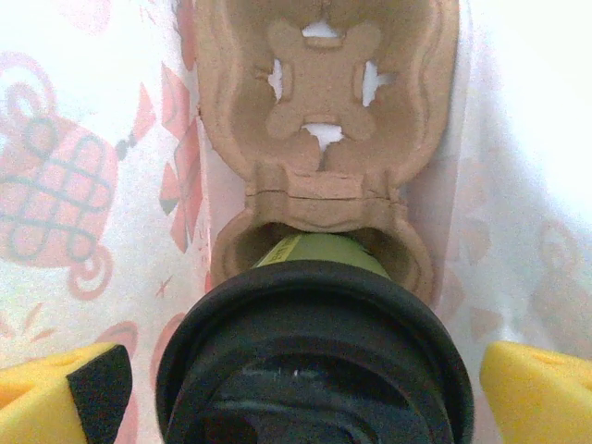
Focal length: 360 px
- What depth would a depth sensor at the camera report for the point at 286,372? [cm]
- 7.6 cm
- Need depth of the point at 86,353 from the camera. [cm]
- 8.3 cm
- how far is it the point at 370,413 to the point at 286,372
[cm]
- 2.0 cm
- What distance separates the point at 428,346 from the point at 86,353? [cm]
- 7.8 cm
- What's the distance to the point at 267,347 from the camera position? [cm]
- 7.5 cm
- If I'm looking through this camera, how far away is the point at 428,346? [cm]
- 8.2 cm
- Range to the point at 296,269? [cm]
- 8.5 cm
- Tell me the distance from the viewpoint to the point at 58,426. [cm]
- 6.9 cm
